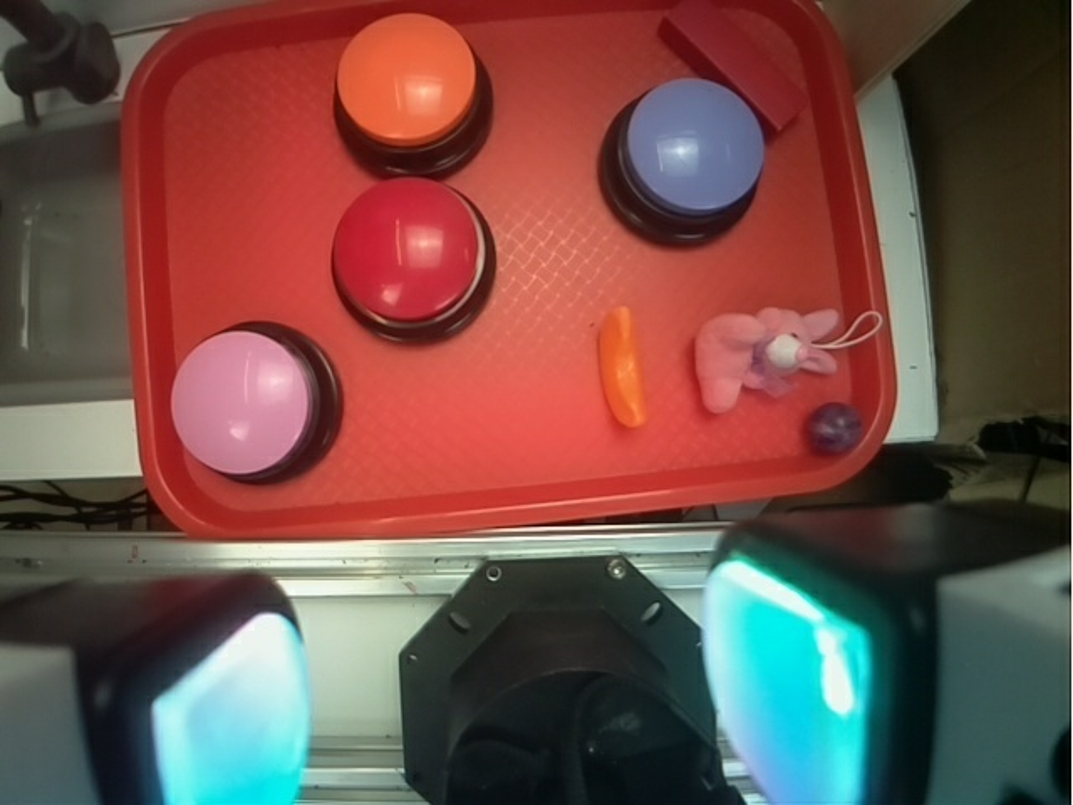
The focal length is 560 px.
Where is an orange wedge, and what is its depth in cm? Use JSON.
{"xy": [621, 364], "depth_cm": 28.1}
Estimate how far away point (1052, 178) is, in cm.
24.7
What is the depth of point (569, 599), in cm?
26.2
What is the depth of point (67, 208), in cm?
30.0
